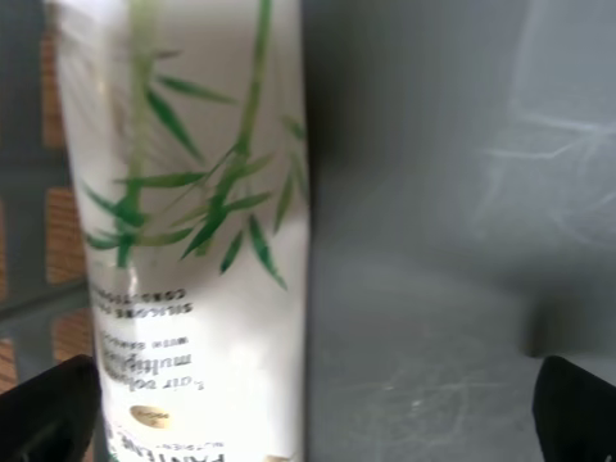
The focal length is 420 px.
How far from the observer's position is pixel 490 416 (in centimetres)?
10.3

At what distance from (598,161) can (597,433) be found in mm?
52

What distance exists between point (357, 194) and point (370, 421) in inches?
2.50

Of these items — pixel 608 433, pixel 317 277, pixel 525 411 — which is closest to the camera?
pixel 608 433

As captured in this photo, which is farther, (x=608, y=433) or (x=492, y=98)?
(x=492, y=98)

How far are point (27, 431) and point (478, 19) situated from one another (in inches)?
4.31

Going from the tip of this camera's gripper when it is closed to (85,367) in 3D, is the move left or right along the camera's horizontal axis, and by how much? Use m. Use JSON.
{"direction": "left", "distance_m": 0.042}

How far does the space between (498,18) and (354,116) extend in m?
0.035

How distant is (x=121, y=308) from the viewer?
0.079 m

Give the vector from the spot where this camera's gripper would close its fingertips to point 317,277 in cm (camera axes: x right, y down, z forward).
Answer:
(0.3, -2.2, 1.5)

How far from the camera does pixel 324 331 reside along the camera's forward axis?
113 mm

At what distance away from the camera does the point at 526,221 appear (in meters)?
0.091

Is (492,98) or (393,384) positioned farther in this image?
(393,384)

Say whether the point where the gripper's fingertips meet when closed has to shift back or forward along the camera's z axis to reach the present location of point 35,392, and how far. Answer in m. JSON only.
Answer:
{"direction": "back", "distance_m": 0.025}

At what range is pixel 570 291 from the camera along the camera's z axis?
0.092 metres

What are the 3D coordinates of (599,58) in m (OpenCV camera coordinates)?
(0.057, -0.034, 0.081)

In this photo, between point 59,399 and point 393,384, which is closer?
point 59,399

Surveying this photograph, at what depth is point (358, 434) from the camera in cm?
11.7

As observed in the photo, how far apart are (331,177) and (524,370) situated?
6.5cm

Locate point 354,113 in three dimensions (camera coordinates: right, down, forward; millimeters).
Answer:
(11, -28, 99)

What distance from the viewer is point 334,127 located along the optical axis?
0.333 ft

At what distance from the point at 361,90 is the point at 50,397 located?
8.7cm

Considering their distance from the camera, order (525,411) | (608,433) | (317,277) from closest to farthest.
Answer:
1. (608,433)
2. (525,411)
3. (317,277)

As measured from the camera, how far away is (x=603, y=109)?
0.271 ft

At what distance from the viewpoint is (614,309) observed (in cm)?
9.0

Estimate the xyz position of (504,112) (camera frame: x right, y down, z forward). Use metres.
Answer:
(0.042, -0.025, 0.088)

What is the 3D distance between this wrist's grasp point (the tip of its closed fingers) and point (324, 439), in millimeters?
38
